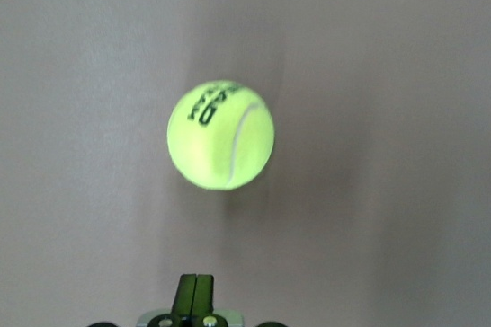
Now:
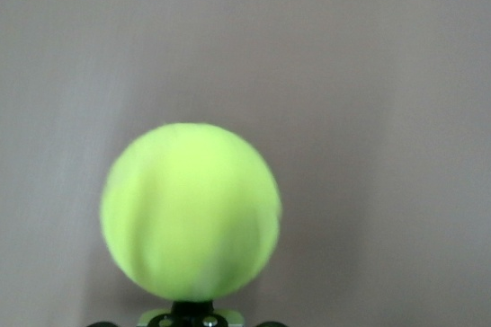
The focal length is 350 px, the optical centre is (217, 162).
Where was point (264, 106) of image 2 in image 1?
out of view
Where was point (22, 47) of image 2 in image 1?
out of view
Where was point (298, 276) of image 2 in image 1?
[288, 30]
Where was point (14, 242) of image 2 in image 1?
[100, 15]
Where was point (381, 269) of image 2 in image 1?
[347, 24]
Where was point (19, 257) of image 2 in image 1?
[104, 25]
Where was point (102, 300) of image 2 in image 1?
[160, 51]
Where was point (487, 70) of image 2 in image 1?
out of view
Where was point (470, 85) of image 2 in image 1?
out of view
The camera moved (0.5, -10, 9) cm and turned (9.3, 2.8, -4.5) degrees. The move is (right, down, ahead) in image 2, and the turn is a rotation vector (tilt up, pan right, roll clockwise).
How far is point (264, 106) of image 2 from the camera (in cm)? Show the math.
In image 1: out of view, so can't triangulate
Estimated depth ~ 16.3 cm
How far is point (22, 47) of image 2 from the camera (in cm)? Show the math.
In image 1: out of view, so can't triangulate
Estimated depth ~ 15.2 cm
